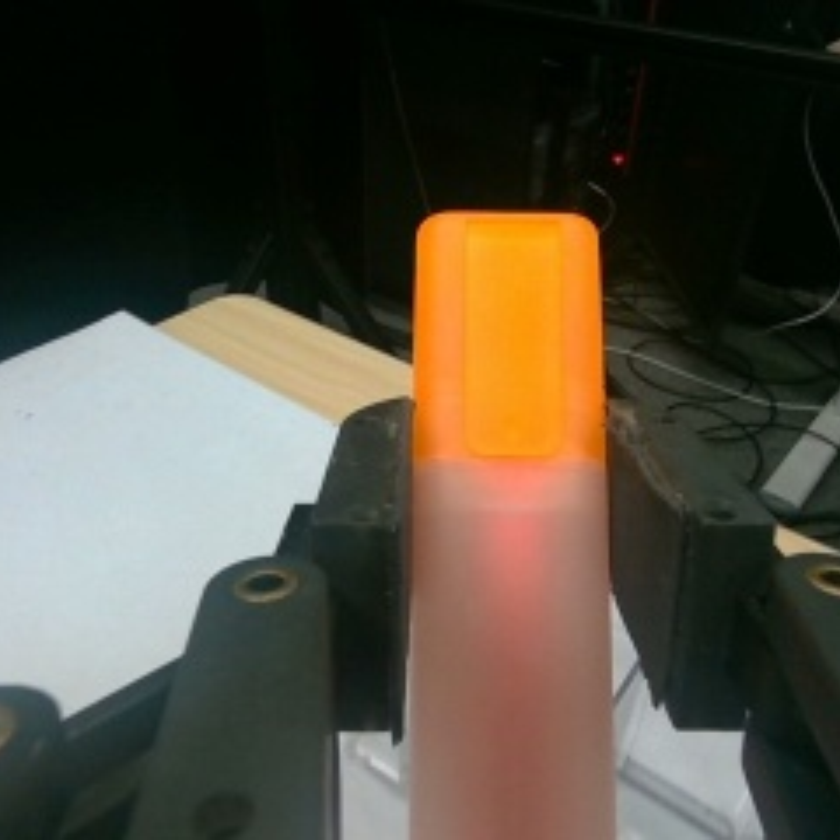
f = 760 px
(1) what depth is the orange highlighter at x=509, y=631 at
1: 8.6 centimeters
2: 4.3 centimeters
Solution: 1
(2) Would the orange cap at x=509, y=323 make it through a 1 centimeter-wide passage?
1: No
2: Yes
Solution: 1
(3) What depth does the camera see the orange cap at x=509, y=323 at?
1: 9.4 centimeters
2: 18.2 centimeters
Solution: 1
